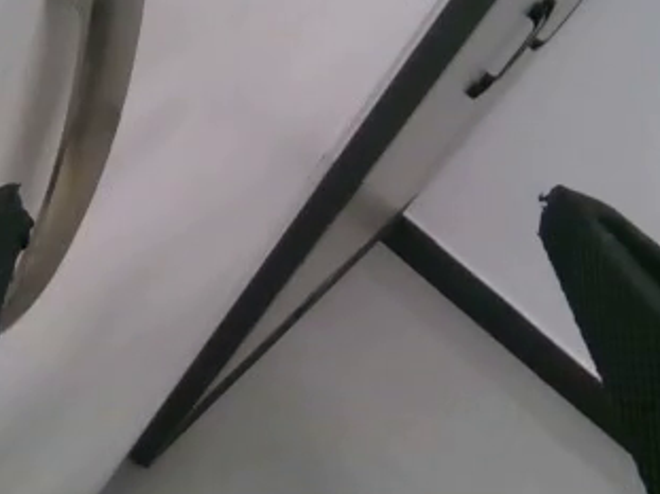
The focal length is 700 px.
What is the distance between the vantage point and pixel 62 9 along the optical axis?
0.155 m

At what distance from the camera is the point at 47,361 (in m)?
0.272

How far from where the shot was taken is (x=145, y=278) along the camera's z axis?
1.011 feet

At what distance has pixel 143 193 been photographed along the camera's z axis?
0.252 m

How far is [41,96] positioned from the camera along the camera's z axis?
16.5 cm

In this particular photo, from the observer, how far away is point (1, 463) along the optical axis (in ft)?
1.000

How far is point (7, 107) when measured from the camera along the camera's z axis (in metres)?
0.156

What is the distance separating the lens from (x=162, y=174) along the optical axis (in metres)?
0.256
